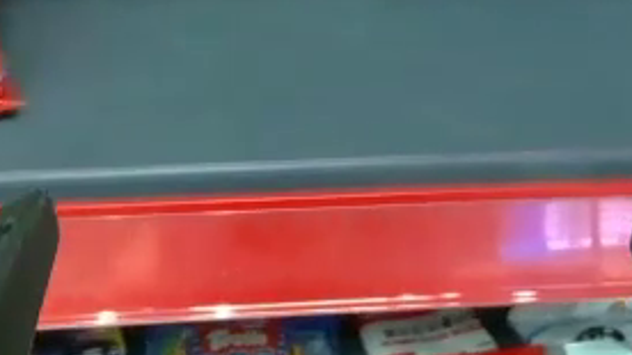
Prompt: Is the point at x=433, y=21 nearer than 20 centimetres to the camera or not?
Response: No.

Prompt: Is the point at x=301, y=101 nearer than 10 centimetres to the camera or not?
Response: No.

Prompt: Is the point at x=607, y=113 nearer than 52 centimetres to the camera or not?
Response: Yes.

